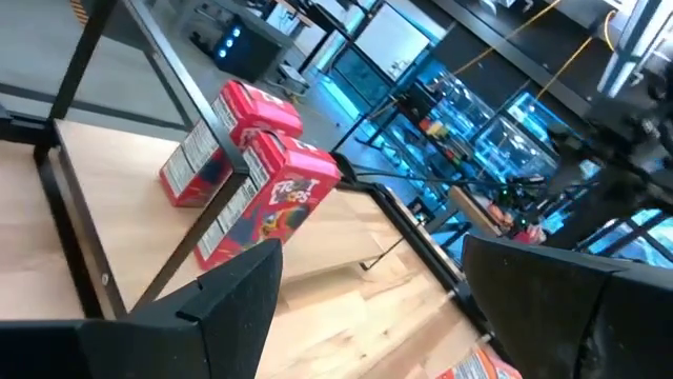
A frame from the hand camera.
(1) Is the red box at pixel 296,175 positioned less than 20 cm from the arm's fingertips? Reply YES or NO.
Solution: YES
